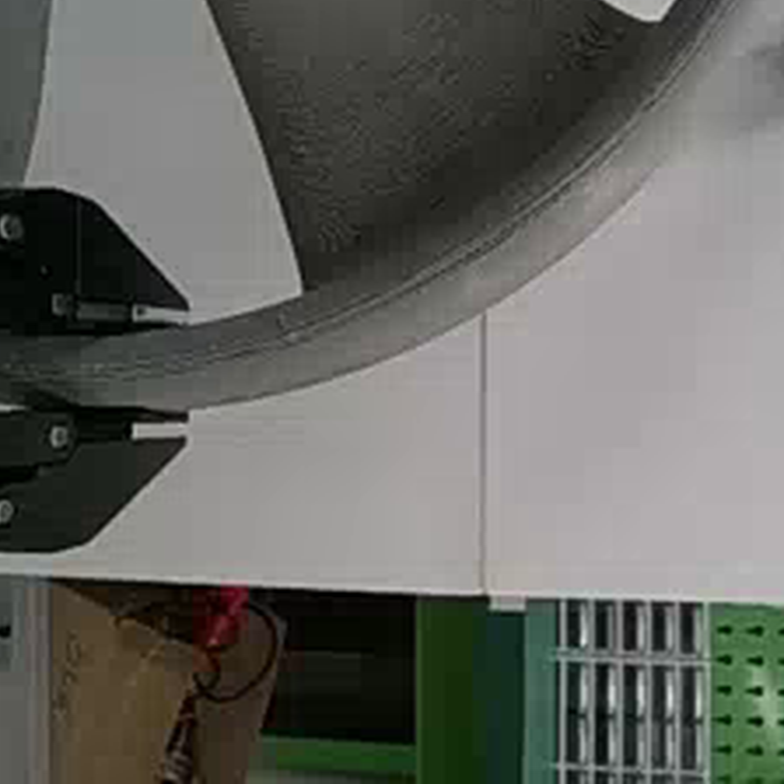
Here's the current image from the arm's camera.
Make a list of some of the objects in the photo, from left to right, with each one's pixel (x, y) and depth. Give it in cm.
- cardboard box: [120, 687], 77.2 cm
- metal grate: [631, 680], 110.0 cm

